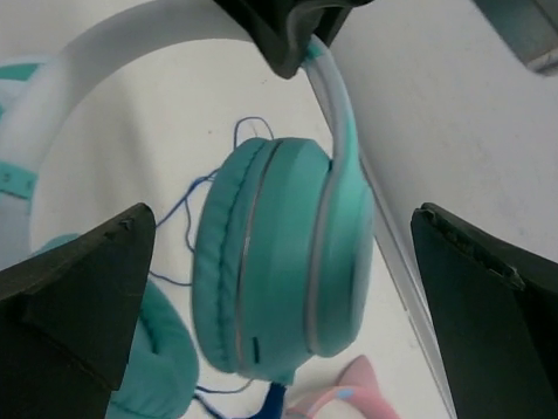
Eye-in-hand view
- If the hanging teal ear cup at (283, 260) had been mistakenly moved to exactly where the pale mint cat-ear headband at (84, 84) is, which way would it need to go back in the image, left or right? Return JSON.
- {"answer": "right"}
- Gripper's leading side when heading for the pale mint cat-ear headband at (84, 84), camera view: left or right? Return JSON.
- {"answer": "left"}
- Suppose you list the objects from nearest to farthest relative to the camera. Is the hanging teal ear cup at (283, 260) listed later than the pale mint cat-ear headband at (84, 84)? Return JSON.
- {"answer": "no"}
